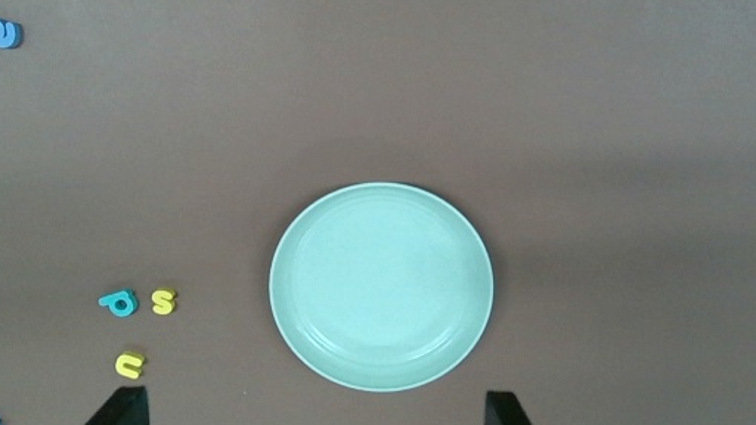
The real-world width of the blue plate is close to 20cm.
From the look of it, the blue plate is 53cm from the camera.
